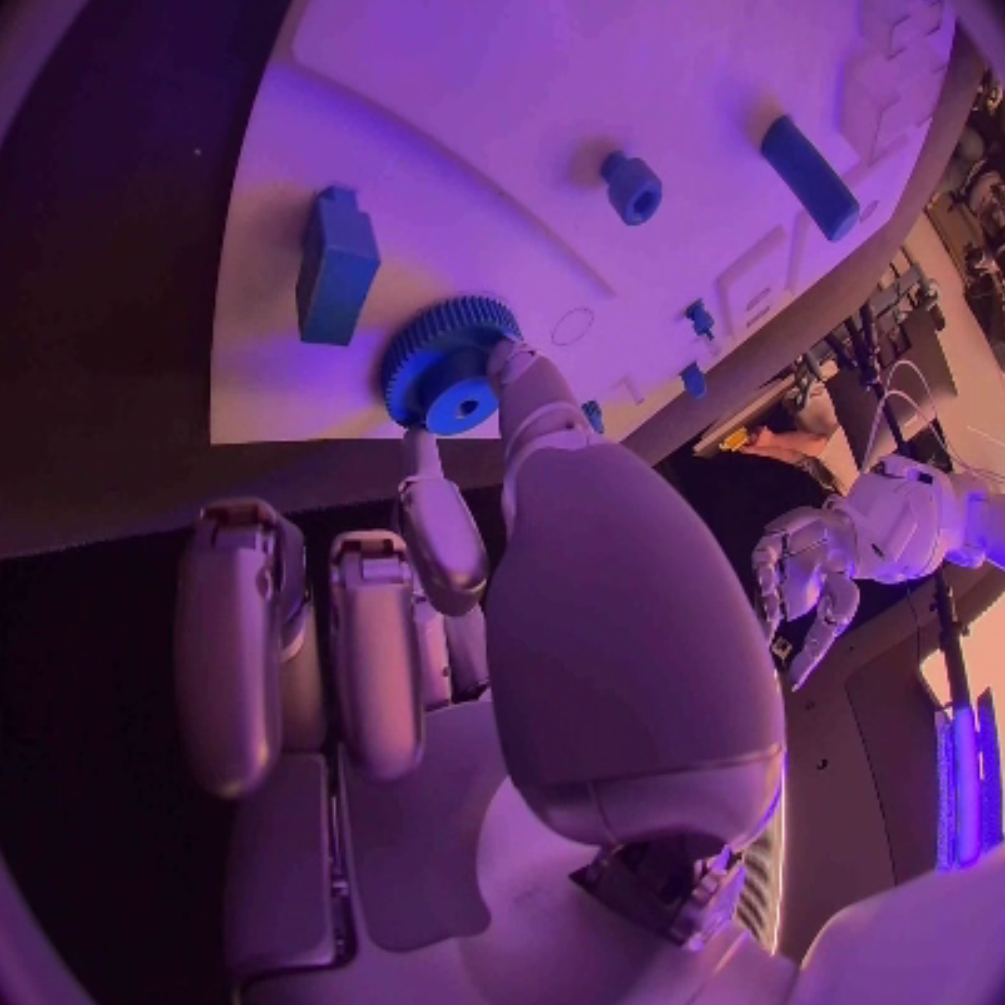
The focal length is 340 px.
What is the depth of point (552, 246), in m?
0.105
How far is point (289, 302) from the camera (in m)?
0.078
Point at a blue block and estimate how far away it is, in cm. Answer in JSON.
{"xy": [337, 264], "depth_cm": 5.3}
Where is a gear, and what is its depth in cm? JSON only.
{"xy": [447, 364], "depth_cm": 11.4}
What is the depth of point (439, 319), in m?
0.105
